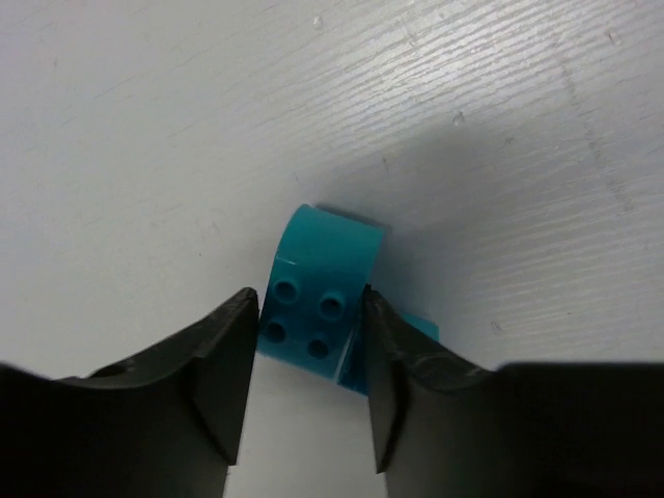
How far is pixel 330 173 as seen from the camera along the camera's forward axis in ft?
0.530

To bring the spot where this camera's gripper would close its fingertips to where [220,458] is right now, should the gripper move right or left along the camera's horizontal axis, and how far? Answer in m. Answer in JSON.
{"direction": "left", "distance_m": 0.020}

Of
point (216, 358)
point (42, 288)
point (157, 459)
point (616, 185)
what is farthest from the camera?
point (42, 288)

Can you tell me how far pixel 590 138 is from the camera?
0.136 m

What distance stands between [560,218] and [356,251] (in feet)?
0.250

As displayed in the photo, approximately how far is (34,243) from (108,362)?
0.074m

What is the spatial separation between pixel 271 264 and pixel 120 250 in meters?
0.078

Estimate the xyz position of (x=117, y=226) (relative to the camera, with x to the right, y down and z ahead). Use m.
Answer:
(-0.099, -0.013, 0.194)

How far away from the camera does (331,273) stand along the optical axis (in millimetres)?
133

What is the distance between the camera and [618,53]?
0.128m

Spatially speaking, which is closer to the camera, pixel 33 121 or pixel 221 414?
pixel 221 414

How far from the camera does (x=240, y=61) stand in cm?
15.7

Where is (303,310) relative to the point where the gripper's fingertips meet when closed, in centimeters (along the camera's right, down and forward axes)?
(-0.2, 0.3, -1.3)

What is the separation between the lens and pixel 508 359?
0.166 m

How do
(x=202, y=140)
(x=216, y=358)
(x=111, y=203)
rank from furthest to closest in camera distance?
(x=111, y=203) → (x=202, y=140) → (x=216, y=358)

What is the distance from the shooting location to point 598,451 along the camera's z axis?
29 mm

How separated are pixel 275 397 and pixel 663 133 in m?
0.187

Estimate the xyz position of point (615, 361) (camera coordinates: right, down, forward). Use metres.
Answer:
(0.112, 0.042, 0.154)

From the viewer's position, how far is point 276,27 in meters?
0.151

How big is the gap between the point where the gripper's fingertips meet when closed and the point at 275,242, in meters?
0.038

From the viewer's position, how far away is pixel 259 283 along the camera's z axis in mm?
184

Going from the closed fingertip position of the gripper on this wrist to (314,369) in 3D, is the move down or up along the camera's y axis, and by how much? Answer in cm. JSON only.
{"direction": "down", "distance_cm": 2.4}

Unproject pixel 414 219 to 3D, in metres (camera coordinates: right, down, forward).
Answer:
(0.035, -0.013, 0.159)

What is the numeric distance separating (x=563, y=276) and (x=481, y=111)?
0.068m

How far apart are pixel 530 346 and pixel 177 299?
0.520 feet

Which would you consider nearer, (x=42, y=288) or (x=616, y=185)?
(x=616, y=185)

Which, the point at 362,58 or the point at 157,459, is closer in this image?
the point at 157,459
